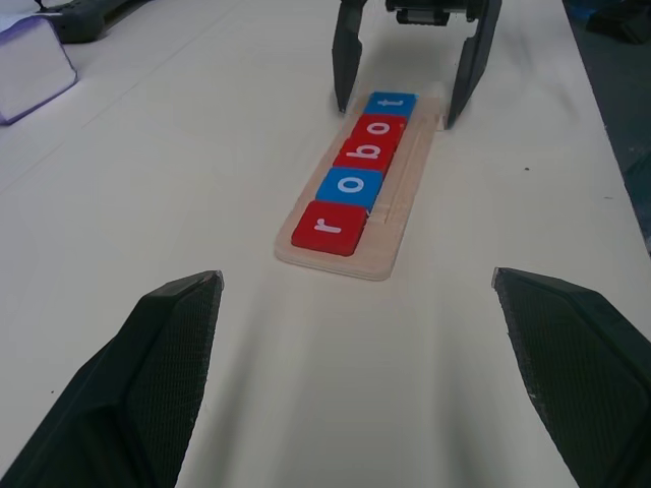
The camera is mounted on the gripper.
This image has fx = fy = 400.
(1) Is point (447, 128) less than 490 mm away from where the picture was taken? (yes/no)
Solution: yes
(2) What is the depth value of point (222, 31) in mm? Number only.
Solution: 512
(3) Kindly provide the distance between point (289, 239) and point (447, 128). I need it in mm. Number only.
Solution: 157
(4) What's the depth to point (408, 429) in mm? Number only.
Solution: 165
